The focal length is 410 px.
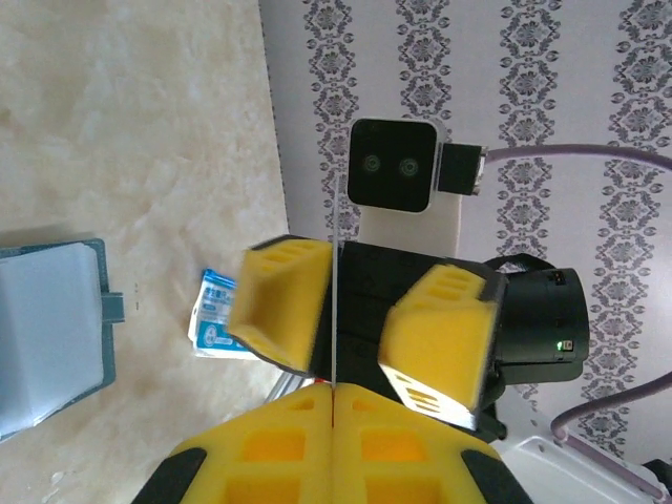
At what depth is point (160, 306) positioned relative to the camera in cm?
34.8

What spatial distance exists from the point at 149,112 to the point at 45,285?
6.71 inches

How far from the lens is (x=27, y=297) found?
22.2 centimetres

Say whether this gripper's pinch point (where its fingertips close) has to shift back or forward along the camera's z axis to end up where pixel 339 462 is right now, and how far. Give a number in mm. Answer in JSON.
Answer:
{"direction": "back", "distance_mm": 34}

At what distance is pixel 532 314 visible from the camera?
232 millimetres

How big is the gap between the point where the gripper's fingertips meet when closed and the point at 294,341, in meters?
0.064

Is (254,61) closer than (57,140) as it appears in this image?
No

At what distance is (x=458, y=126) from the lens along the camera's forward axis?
1.912 feet

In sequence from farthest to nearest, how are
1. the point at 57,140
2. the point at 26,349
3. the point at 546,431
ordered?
the point at 546,431 > the point at 57,140 > the point at 26,349

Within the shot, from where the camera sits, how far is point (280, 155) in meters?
0.662

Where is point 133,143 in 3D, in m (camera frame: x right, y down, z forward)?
(-0.152, -0.088, 0.321)

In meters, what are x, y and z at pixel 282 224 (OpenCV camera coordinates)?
(-0.067, -0.045, 0.602)

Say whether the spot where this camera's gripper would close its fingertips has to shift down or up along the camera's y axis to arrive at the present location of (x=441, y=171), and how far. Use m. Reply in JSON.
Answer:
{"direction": "up", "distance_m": 0.072}

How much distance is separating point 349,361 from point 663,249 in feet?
1.909

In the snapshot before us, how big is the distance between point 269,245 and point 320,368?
0.199 feet

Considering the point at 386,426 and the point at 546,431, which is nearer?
the point at 386,426

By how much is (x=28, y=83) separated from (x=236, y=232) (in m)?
0.256

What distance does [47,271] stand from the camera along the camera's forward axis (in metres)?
0.233

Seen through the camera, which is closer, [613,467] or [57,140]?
[57,140]

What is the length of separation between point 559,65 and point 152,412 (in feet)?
2.002

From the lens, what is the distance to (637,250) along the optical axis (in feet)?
1.867

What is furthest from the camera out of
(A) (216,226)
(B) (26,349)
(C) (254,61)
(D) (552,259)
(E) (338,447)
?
(D) (552,259)

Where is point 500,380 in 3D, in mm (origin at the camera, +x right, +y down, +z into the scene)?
(108, 79, 259)

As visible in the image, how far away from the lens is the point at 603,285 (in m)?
0.597

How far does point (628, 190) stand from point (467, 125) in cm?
23.0

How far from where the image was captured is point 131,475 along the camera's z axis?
12.31 inches

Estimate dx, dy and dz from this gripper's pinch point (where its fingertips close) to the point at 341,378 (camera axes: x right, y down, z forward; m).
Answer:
(0.005, 0.024, 0.101)
